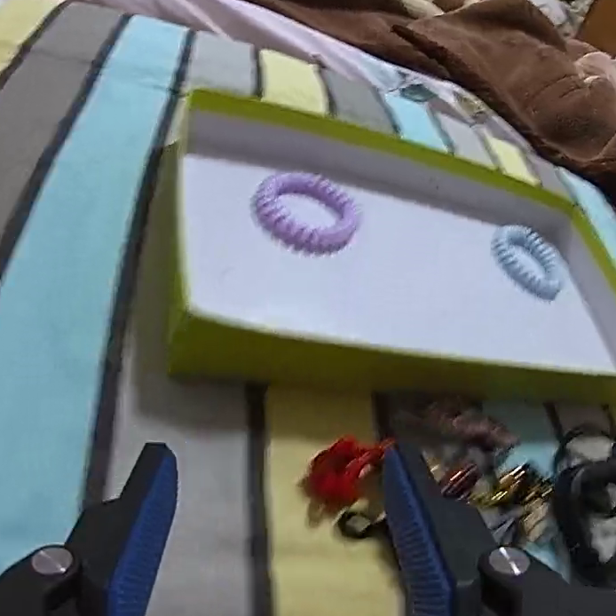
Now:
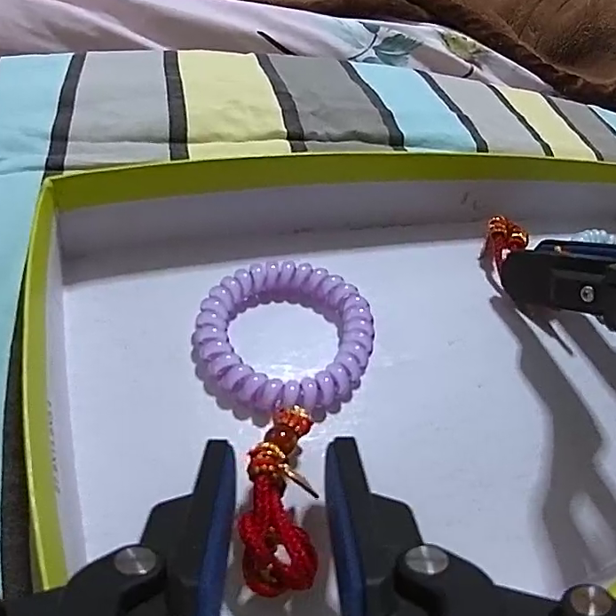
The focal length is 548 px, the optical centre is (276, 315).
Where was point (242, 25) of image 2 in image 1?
[303, 46]
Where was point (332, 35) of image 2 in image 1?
[370, 72]
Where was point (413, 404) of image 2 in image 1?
[372, 267]
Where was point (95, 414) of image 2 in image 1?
[189, 216]
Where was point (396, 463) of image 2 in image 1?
[357, 290]
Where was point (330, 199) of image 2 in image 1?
[347, 153]
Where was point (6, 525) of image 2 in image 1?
[125, 252]
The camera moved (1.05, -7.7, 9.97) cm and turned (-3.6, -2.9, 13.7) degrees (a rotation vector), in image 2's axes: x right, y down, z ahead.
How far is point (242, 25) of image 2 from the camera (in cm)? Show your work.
Same point in image 1: (303, 46)
Lens distortion: too large to triangulate
Depth by eye ≈ 40.7 cm
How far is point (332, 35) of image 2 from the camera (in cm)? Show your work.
Same point in image 1: (370, 72)
Lens distortion: too large to triangulate
Depth by eye ≈ 42.0 cm
